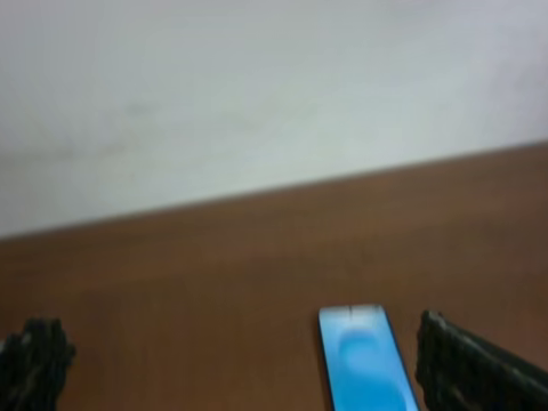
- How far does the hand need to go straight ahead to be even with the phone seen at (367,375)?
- 179 millimetres
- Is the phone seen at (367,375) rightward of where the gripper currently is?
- yes
